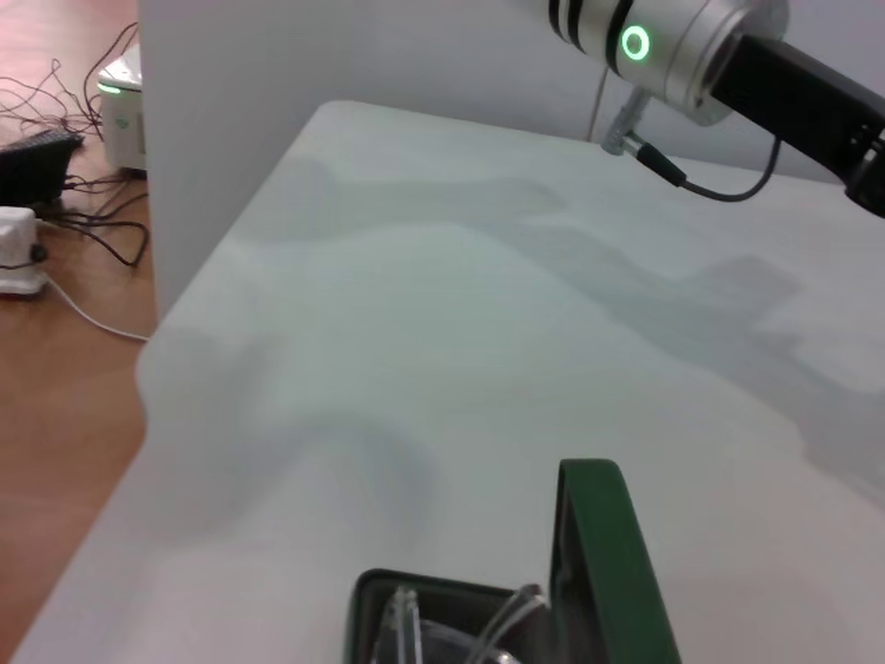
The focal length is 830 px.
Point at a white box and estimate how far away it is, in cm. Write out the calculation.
Pixel: (17, 252)
Edges: (23, 208), (23, 295)
Apparent size = 295 − 208 = 87 px
Physical size ≈ 15.2 cm
Depth = focal length × physical size / apparent size = 830 × 15.2 / 87 = 145.0 cm
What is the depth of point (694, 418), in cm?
40.4
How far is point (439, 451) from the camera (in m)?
0.36
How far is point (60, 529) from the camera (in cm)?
113.5
